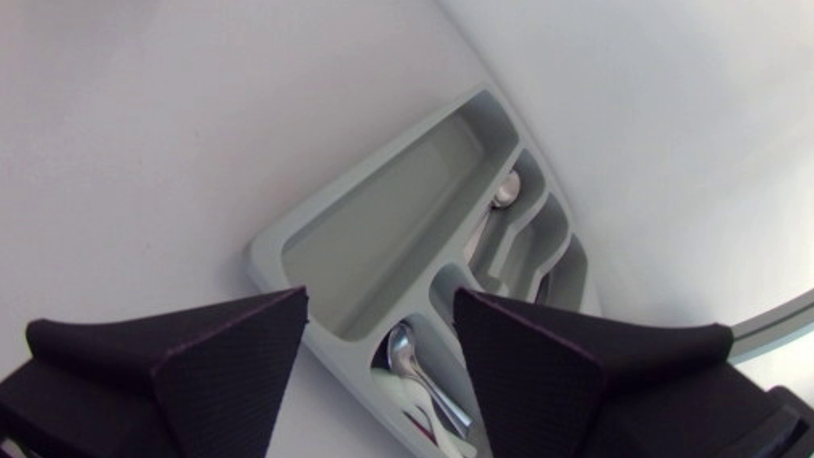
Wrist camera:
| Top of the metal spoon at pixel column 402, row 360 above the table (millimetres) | 29 |
